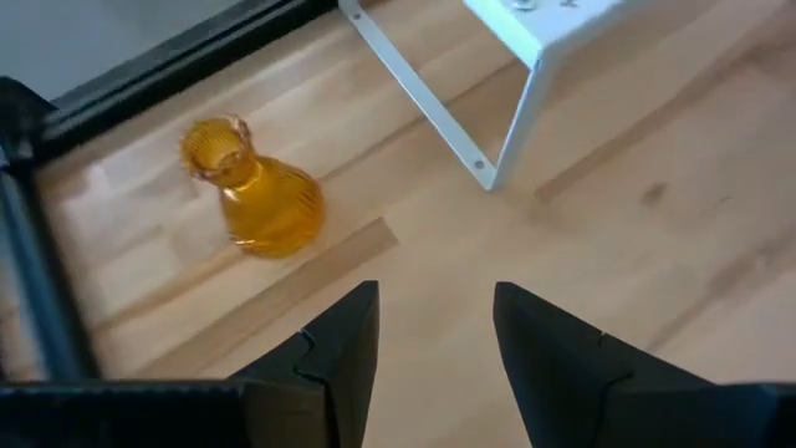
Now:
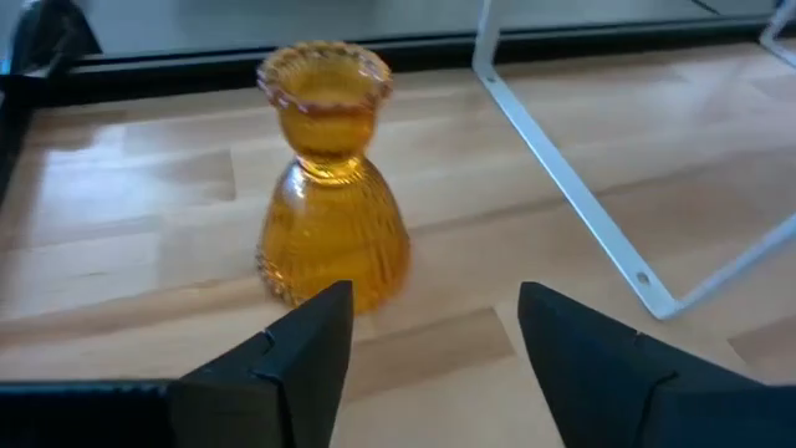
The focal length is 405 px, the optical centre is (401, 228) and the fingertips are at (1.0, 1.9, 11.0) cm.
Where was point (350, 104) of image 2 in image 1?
[236, 149]
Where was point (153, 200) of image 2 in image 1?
[149, 215]
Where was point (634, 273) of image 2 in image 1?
[473, 162]
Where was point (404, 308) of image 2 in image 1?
[327, 233]
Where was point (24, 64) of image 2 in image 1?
[9, 148]
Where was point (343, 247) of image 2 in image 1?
[277, 212]
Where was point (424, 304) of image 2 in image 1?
[339, 227]
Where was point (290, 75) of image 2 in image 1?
[195, 152]
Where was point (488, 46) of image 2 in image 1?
out of view
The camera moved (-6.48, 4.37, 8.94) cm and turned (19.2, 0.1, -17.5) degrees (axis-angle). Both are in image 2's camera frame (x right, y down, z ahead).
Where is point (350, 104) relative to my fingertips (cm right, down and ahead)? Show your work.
Same point in image 1: (236, 149)
Lens distortion: small
With the camera's turn undone = (236, 149) rotated by (-19.2, -0.1, 17.5) degrees = (250, 239)
Shift in y = 239 - 104 = 135 px
Pixels from centre = 239 - 228 = 11 px
Depth = (focal length × move down - pixels from centre × move ahead) / shift = (405 × 4.37 - 11 × 8.94) / 135 = (1769.85 - 98.34) / 135 = 1671.51 / 135 = 12.4 cm
Right of the camera = (x - centre x) × depth / focal length = (350 - 401) × 12.4 / 405 = -1.6 cm
Down from the camera = (y - centre y) × depth / focal length = (104 - 228) × 12.4 / 405 = -3.8 cm
Offset = (right, down, depth) - fingertips = (-1.6, -3.8, 12.4) - (1.0, 1.9, 11.0) = (-2.6, -5.7, 1.4) cm
Would the fingertips close on that exact spot? no
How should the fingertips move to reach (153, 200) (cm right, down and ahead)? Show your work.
Same point in image 1: (149, 215)
Lens distortion: small
With the camera's turn undone = (149, 215) rotated by (-19.2, -0.1, 17.5) degrees = (140, 274)
Shift in y = 274 - 200 = 74 px
Pixels from centre = 274 - 228 = 46 px
Depth = (focal length × move down - pixels from centre × move ahead) / shift = (405 × 4.37 - 46 × 8.94) / 74 = (1769.85 - 411.24) / 74 = 1358.61 / 74 = 18.4 cm
Right of the camera ≈ -11.4 cm
Down from the camera ≈ -1.2 cm
Offset = (right, down, depth) - fingertips = (-11.4, -1.2, 18.4) - (1.0, 1.9, 11.0) = (-12.4, -3.1, 7.4) cm
Would the fingertips close on that exact spot? no
